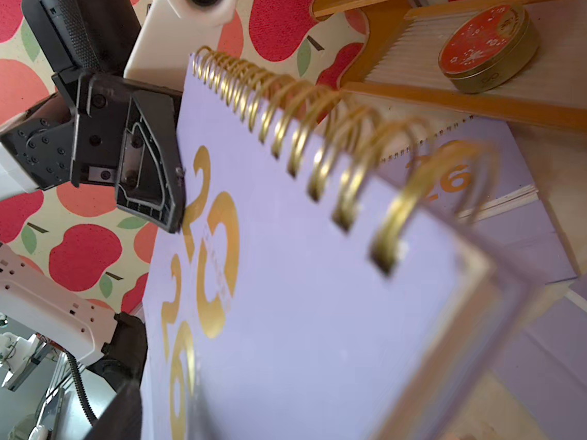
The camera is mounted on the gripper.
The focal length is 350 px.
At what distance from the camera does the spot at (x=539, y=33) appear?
49.2 cm.
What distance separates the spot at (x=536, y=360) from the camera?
30.4 cm.
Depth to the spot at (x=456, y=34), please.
52.6 cm.
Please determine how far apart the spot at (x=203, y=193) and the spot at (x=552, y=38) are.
52.0 cm.
